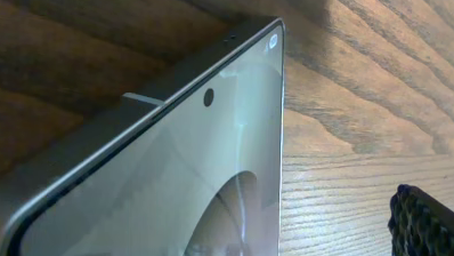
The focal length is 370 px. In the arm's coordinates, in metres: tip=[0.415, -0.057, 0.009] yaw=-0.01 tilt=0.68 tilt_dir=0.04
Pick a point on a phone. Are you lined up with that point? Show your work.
Phone: at (145, 200)
Going straight down, the gripper lands at: (241, 184)
Offset right in the picture ≈ -0.028 m
Offset up in the picture ≈ 0.016 m (as if seen from straight overhead; perspective puts the point's pixel below the landing spot)
Picture right, in the arm's axes = (cos(yaw), sin(yaw)) = (cos(-0.01), sin(-0.01)) = (1.000, -0.010)
Picture up, in the arm's axes = (-sin(yaw), cos(yaw)) = (0.010, 1.000)
Move = offset right × picture right + offset up × picture up = -0.028 × (1.000, -0.010) + 0.016 × (0.010, 1.000) = (-0.028, 0.016) m
New position = tip + move = (0.415, -0.057) + (-0.028, 0.016) = (0.387, -0.041) m
Length of the move = √((-0.028)² + 0.016²) = 0.032 m
Lined up (within 0.02 m)? 0.032 ≥ 0.02, so no
